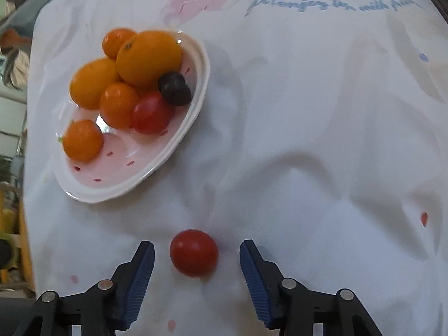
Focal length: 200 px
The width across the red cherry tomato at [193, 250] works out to 1.2 in.
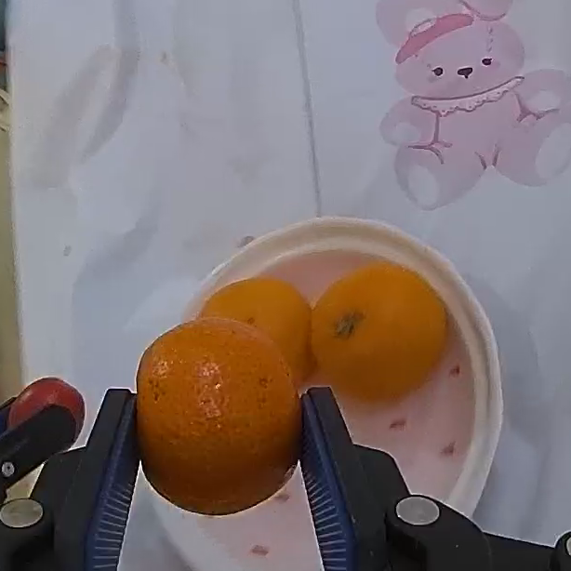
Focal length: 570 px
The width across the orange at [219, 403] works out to 1.3 in.
